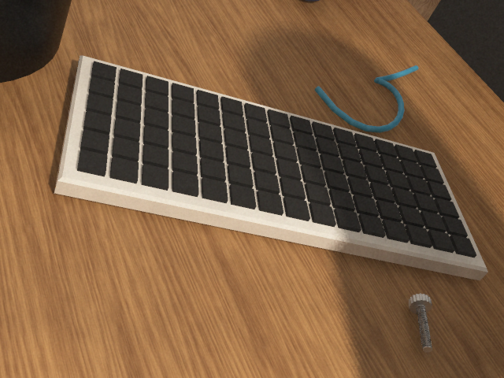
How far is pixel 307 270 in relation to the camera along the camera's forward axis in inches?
16.13

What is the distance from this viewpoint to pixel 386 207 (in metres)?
0.462

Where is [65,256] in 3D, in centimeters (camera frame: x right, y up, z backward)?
(-9.9, -3.6, -34.5)

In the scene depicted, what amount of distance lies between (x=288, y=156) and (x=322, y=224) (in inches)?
2.42

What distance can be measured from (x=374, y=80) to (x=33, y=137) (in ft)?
1.162

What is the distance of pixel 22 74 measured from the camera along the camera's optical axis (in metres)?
0.434

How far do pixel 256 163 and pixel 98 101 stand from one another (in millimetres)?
112

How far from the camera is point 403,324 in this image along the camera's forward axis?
409mm

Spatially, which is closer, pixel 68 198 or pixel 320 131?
pixel 68 198

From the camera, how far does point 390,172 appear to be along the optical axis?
0.498m

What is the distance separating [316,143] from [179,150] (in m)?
0.120

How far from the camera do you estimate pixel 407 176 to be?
50.9cm

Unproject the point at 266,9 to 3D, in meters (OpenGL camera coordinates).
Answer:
(0.015, 0.182, -0.660)

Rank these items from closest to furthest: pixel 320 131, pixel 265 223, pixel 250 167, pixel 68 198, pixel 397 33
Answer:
pixel 68 198
pixel 265 223
pixel 250 167
pixel 320 131
pixel 397 33

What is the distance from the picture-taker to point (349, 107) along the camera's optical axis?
581 millimetres

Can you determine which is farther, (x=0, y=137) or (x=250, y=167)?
(x=250, y=167)

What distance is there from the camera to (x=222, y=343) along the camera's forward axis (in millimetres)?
344
